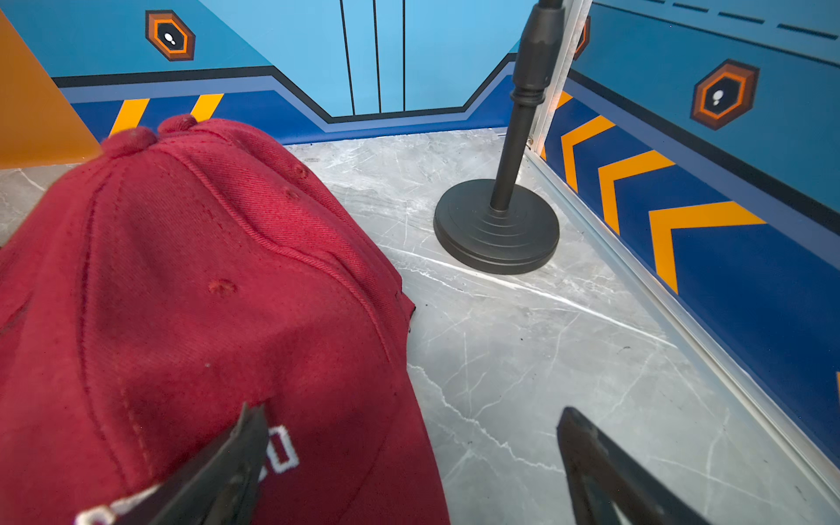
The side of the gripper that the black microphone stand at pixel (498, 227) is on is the right.
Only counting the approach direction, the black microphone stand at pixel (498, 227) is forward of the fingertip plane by 178 millimetres.
